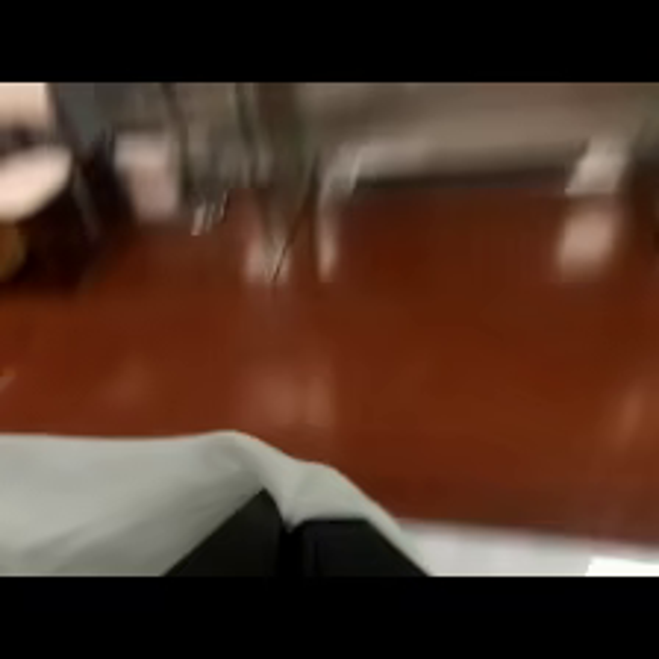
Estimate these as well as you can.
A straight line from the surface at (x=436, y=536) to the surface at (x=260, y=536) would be 63.2 cm long.
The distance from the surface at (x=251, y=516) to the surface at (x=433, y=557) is 60.7 cm.
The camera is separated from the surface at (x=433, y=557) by 72.5 cm.
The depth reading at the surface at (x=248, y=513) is 16.3 cm.
